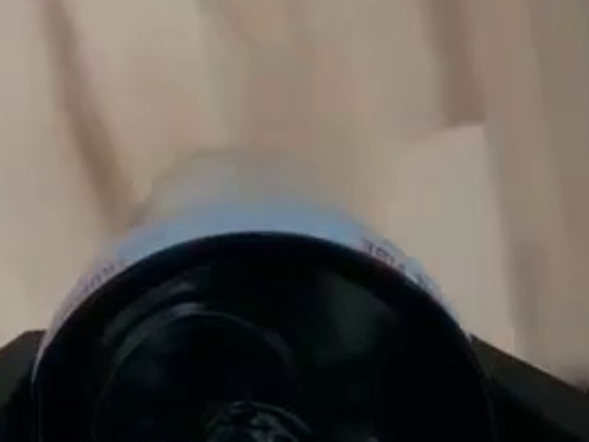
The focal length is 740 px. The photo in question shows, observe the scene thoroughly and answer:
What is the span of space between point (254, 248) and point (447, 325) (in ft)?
0.074

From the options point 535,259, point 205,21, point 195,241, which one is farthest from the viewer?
point 535,259

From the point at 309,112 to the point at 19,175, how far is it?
110mm

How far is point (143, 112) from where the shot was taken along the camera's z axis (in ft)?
0.865

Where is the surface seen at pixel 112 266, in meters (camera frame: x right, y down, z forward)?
(-0.021, 0.005, 0.081)

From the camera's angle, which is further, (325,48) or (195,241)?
(325,48)

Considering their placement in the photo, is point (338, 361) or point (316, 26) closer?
point (338, 361)

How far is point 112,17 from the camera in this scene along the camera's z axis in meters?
0.255

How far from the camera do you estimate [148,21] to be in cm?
25.8

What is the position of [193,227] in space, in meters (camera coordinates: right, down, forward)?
(-0.012, 0.001, 0.082)

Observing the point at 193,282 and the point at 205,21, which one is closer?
the point at 193,282

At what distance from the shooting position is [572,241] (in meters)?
0.301

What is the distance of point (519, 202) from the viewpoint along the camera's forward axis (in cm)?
29.5

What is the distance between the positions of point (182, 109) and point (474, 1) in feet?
0.368

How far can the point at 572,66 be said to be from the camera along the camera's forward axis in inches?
11.30

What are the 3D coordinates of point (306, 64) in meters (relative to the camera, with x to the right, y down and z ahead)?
(0.003, -0.057, 0.270)

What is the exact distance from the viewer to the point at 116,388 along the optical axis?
0.259 ft

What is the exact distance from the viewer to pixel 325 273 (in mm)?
80

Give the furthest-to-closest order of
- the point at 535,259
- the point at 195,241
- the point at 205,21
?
the point at 535,259 > the point at 205,21 > the point at 195,241

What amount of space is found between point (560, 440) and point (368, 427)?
0.063 ft

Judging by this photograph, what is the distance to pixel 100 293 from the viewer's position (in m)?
0.078

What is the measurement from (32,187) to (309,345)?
20.8 cm
